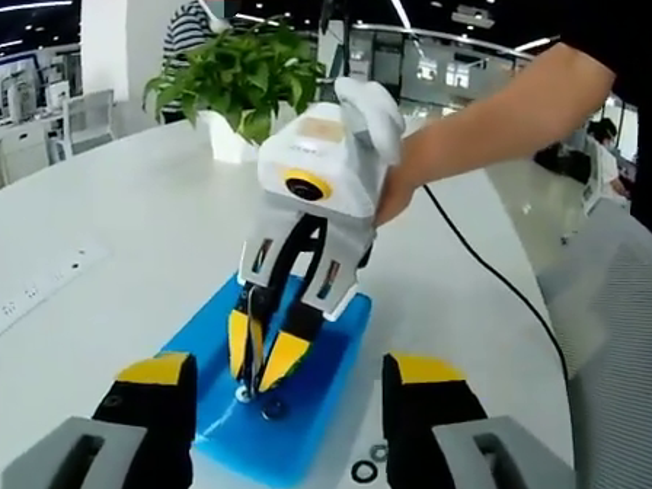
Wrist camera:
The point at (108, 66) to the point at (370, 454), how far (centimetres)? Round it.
Somewhere around 348 centimetres.
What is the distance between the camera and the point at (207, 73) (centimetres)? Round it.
Its depth is about 51 centimetres.
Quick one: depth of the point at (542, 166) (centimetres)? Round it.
Depth: 426 centimetres.
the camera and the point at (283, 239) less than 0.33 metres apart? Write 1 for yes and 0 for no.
1
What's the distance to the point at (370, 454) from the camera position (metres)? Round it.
Around 0.18 metres.
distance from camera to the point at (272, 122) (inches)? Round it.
Looks like 23 inches.
